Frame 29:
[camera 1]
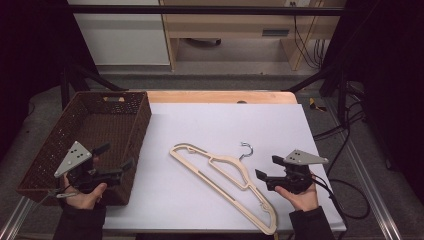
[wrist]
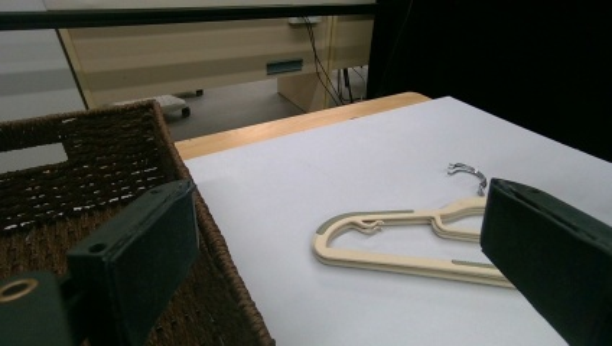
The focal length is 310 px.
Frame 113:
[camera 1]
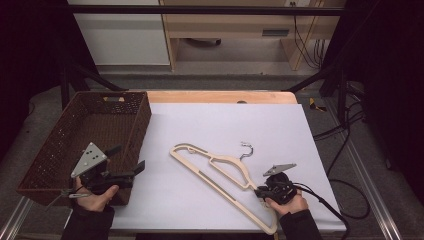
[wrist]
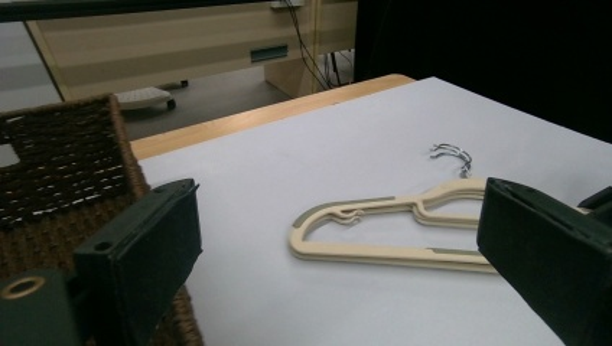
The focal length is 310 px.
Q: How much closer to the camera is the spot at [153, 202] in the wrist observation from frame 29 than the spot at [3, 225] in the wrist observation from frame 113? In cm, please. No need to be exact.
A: 23 cm
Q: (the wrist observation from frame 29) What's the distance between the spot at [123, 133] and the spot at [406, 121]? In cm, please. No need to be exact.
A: about 47 cm
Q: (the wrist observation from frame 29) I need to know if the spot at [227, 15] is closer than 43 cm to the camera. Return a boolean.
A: false
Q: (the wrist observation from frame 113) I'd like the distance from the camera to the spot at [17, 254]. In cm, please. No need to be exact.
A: about 29 cm
